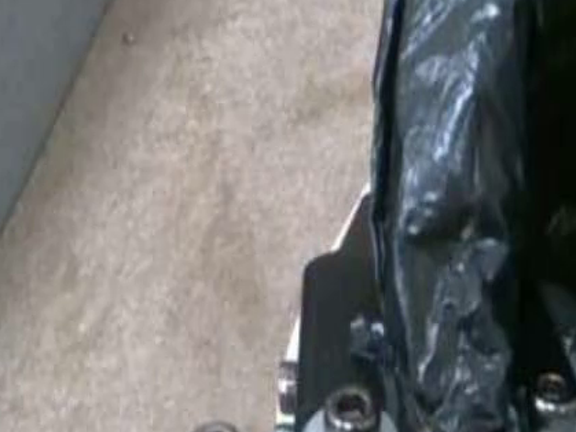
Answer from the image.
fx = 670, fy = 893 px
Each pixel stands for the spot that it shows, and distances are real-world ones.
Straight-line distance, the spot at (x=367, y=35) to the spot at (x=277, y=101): 3.8 inches.
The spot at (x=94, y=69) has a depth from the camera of 25.5 inches.
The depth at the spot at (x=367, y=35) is 24.2 inches.
